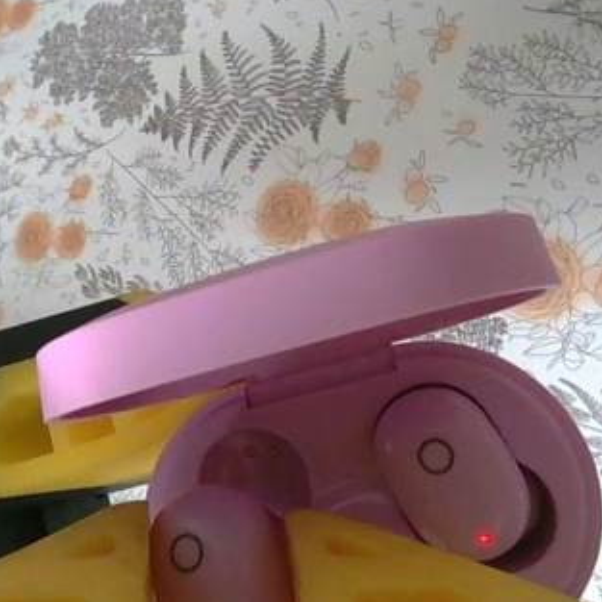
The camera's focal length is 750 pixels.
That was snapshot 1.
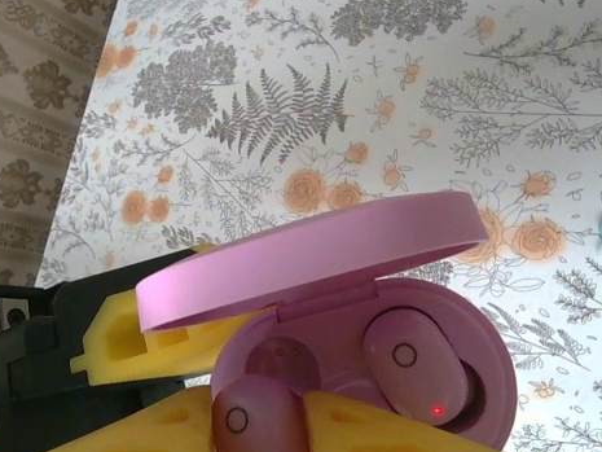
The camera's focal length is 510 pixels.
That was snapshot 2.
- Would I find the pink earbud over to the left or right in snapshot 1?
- right
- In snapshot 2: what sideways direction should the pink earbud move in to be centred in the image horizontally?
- left
